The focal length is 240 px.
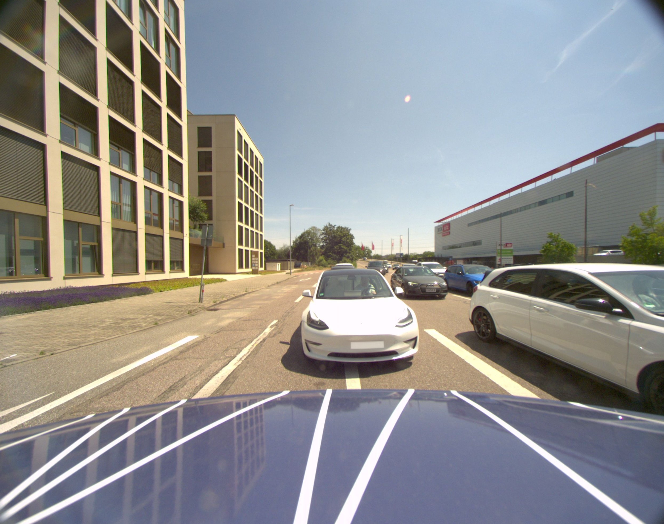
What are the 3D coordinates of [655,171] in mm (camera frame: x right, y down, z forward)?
(67147, -18777, 51718)

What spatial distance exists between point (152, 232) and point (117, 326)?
14469 millimetres

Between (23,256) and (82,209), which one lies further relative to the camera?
(82,209)

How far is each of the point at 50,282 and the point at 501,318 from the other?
18.5m

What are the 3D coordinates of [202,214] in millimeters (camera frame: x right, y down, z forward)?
(-17430, -6307, 32386)

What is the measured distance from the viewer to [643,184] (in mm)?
53547

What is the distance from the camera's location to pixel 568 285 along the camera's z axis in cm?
311

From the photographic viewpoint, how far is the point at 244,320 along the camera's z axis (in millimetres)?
7764

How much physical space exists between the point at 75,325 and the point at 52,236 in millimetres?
8525

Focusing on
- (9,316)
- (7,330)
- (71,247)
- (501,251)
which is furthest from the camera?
(501,251)

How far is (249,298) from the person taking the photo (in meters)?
13.4

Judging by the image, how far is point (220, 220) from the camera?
3505cm

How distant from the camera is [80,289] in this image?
1260cm

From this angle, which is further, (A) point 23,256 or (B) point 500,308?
(A) point 23,256

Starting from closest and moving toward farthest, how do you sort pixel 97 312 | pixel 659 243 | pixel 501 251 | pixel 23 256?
pixel 97 312
pixel 23 256
pixel 659 243
pixel 501 251

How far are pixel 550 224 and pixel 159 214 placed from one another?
100319 millimetres

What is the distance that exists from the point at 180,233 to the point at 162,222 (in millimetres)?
2761

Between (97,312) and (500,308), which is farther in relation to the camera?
(97,312)

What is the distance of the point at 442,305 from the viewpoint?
9.35 metres

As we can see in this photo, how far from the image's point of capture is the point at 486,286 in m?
4.69

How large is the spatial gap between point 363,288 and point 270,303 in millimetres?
6680

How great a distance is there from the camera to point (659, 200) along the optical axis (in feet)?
169

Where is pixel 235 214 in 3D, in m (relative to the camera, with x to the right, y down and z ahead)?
(-14.01, -6.83, 35.06)
